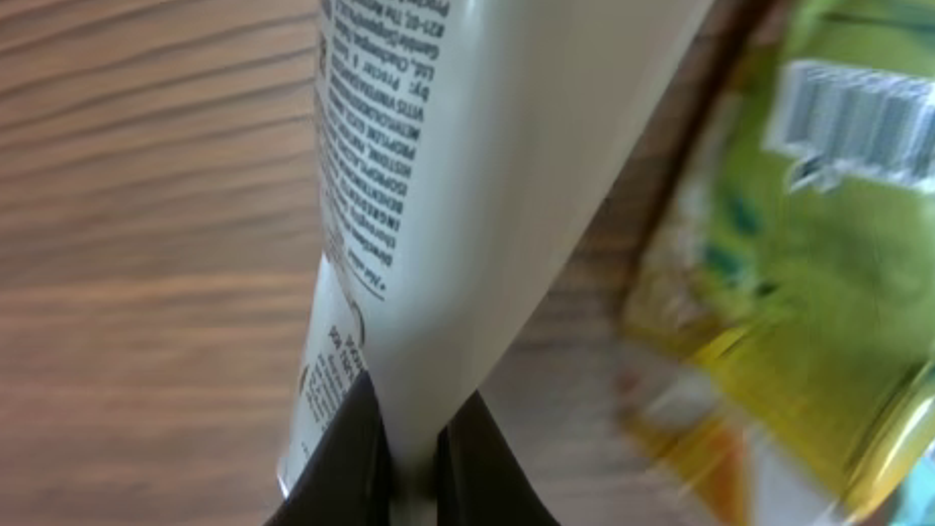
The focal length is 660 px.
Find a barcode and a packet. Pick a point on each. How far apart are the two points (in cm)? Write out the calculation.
Barcode: pixel (871, 124), depth ≈ 12.8 cm
Packet: pixel (808, 304), depth ≈ 13.7 cm
Offset in the image plane ≈ 3.8 cm
Depth offset = 13.7 − 12.8 = 0.9 cm
Straight-line distance = √(offset in the image plane² + depth offset²) = √(3.8² + 0.9²) = 3.9 cm
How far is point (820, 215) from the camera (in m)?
0.14
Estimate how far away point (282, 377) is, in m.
0.21
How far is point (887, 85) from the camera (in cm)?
12.5
